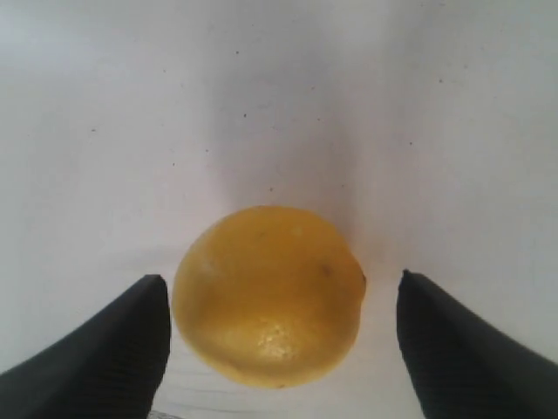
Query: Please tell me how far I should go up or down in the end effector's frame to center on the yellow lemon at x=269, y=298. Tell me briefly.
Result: A correction of 0.5cm up.
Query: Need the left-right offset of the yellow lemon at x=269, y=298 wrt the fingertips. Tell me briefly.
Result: From here, 0.4cm to the left.
